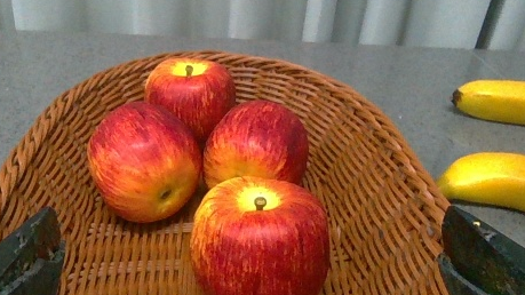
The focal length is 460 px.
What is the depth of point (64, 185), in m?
0.285
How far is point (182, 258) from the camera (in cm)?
27.1
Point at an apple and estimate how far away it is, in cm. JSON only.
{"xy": [145, 159], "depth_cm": 26.2}
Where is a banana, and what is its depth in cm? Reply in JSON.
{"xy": [516, 102], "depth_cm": 42.6}
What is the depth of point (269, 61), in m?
0.382
